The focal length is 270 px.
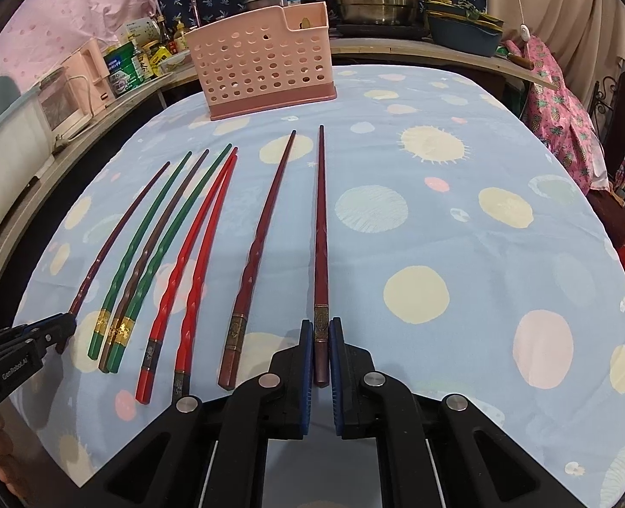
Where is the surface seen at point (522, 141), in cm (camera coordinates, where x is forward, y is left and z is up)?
(21.4, -23.9, 13.3)

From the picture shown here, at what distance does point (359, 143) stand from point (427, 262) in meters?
0.137

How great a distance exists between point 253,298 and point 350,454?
9.5 cm

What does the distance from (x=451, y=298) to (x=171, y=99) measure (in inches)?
34.49

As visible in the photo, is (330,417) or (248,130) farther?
(248,130)

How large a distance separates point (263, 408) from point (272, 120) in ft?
0.990

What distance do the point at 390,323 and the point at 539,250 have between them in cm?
12.0

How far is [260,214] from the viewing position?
0.187 meters

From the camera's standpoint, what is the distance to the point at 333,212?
17.7 cm

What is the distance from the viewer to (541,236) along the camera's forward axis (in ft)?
0.446

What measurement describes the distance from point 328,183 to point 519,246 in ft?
0.474

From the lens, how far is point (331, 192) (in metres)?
0.190

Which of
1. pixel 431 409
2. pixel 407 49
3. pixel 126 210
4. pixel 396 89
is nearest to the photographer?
pixel 431 409

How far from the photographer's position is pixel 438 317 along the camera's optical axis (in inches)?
4.75

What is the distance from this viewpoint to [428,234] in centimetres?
15.4

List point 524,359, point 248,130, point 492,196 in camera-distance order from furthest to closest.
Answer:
1. point 248,130
2. point 492,196
3. point 524,359

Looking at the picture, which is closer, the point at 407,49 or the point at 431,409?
the point at 431,409

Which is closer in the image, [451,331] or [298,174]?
[451,331]

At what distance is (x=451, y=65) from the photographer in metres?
0.474

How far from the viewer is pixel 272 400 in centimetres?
6.6

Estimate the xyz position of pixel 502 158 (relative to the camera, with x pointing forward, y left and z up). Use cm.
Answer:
(19.4, -18.0, 9.3)

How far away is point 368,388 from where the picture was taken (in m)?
0.066

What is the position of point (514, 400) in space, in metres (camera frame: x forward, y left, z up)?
(0.085, -0.096, -0.069)
